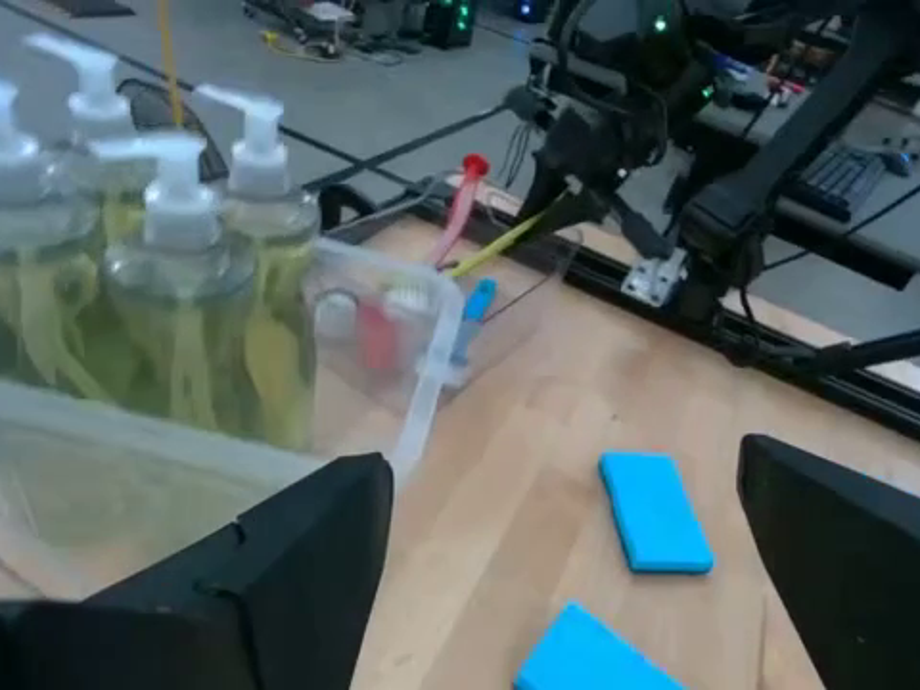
1. Would you say the blue sponge at pixel [666, 547] is less than 200 mm from the gripper's fingertips?
No.
